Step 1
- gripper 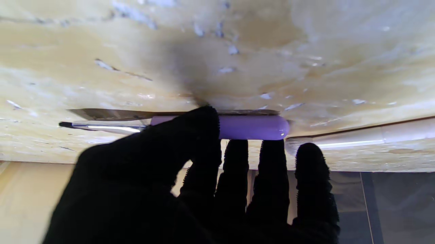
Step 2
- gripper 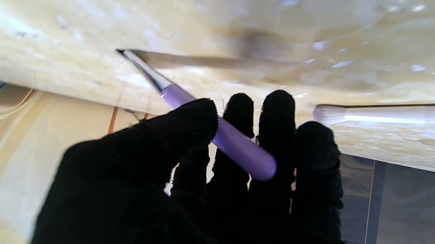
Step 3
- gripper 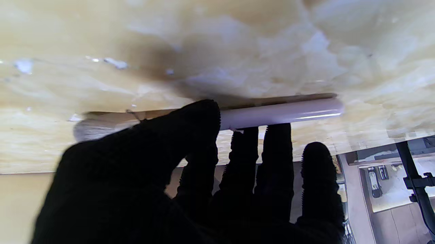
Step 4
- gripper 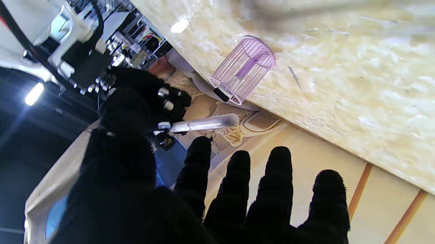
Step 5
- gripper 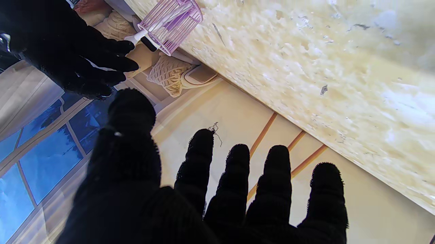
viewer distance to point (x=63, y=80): 9 in
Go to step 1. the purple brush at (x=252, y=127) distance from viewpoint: 4 in
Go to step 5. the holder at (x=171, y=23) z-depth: 14 in
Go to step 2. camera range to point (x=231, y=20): 3 in
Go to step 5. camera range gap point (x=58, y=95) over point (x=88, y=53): 30 in
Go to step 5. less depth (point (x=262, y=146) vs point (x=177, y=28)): point (x=177, y=28)
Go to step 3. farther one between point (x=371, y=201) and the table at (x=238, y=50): point (x=371, y=201)
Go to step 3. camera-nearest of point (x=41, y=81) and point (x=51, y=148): point (x=41, y=81)
